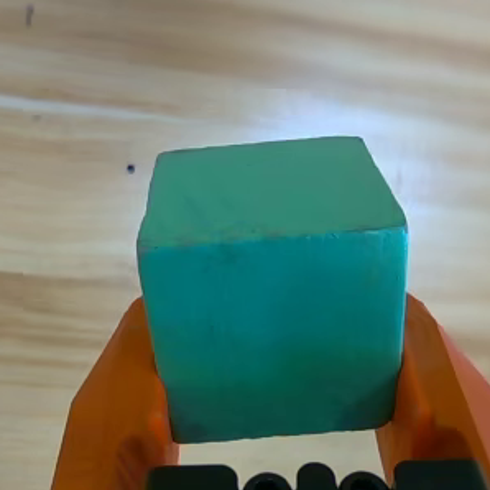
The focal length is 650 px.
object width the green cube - 0.04 m
